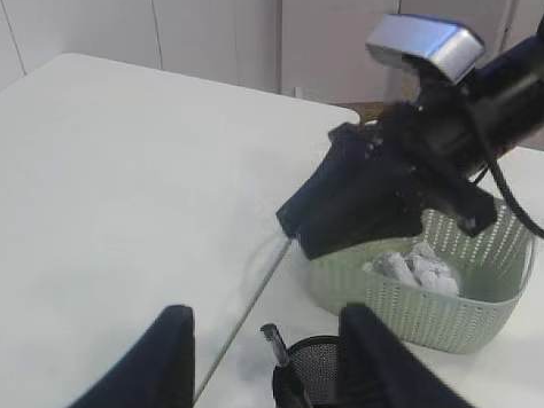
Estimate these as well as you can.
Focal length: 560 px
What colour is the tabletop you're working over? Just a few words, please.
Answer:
White
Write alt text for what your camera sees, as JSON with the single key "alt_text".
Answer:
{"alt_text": "A black robotic gripper over a white table with a pale green perforated basket holding crumpled white material and a black mesh cup nearby."}
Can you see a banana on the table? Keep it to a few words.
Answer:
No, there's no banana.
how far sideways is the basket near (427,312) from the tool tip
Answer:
right: 14.9 cm
